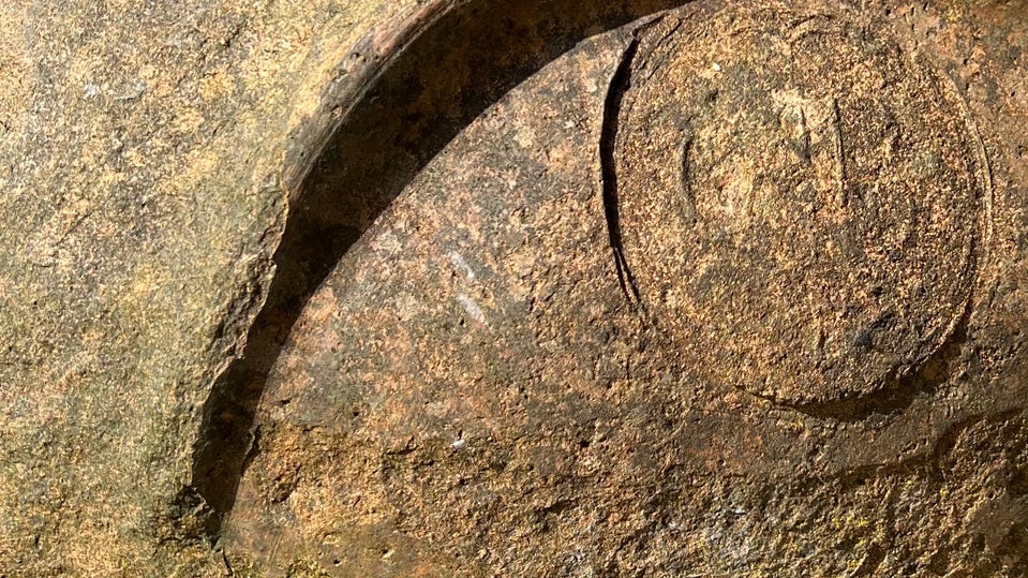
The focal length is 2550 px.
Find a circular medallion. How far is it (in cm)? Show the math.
Pixel: (793, 196)
Edges: (710, 1), (877, 388)
Span in the image = √((877 − 710)² + (388 − 1)²) = 421 px
True span ≈ 11.4 cm
Distance = focal length × true span ÷ span in the image = 2550 × 11.4 ÷ 421 = 69.0 cm
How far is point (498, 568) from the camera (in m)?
0.678
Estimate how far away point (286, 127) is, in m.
0.671
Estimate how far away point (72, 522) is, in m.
0.681
